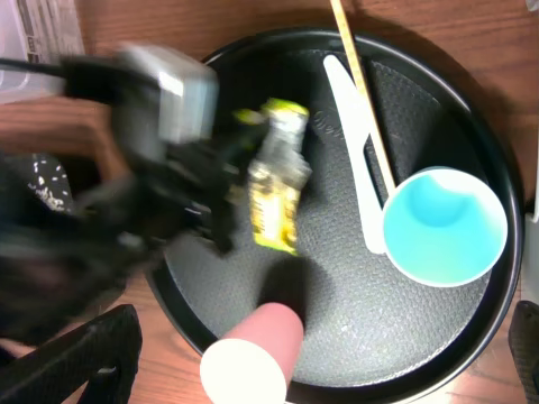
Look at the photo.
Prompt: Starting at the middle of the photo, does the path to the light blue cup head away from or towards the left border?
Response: Away from.

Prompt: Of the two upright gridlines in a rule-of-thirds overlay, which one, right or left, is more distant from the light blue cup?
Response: Left.

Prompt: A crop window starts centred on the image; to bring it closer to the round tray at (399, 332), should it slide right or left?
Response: Right.

